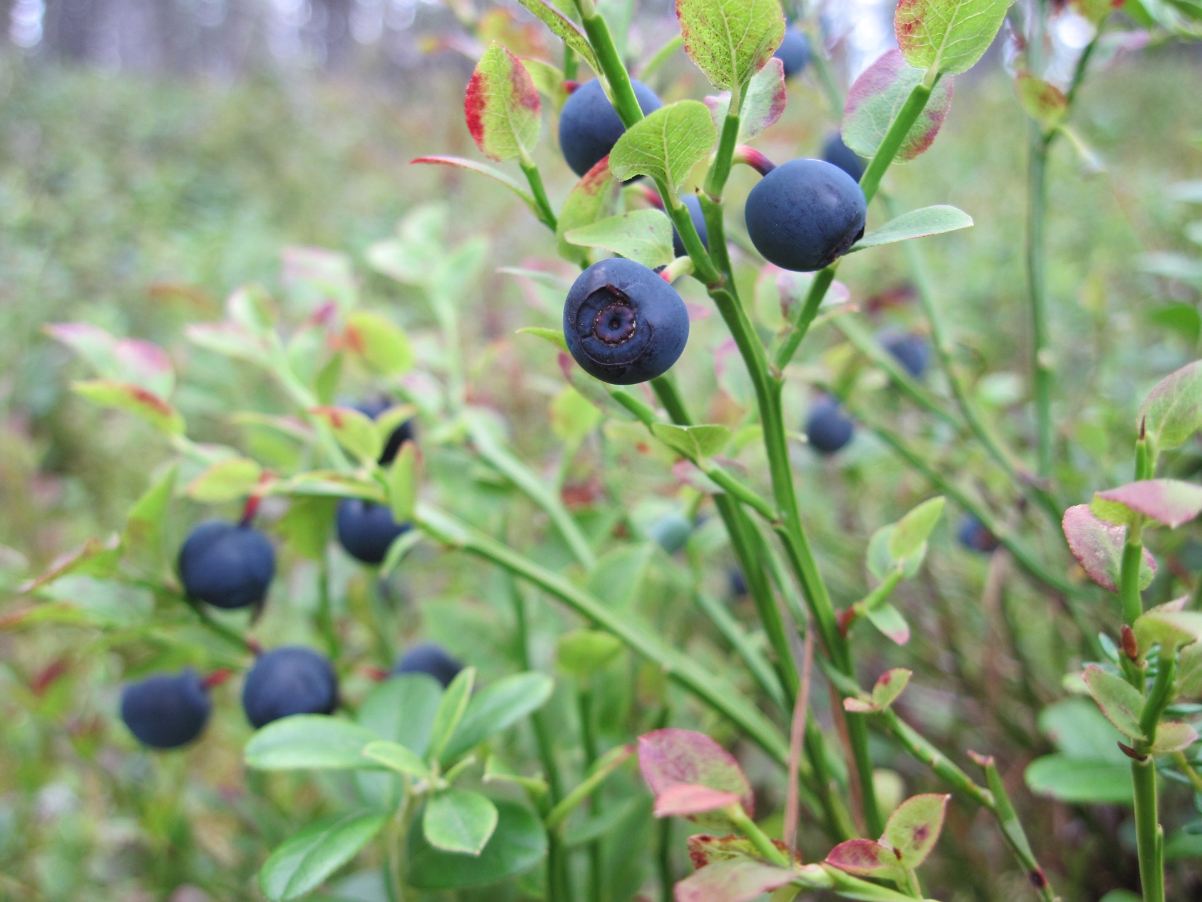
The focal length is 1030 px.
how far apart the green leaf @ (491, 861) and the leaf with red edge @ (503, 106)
Around 62 millimeters.
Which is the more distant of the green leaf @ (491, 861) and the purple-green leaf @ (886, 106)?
Probably the green leaf.
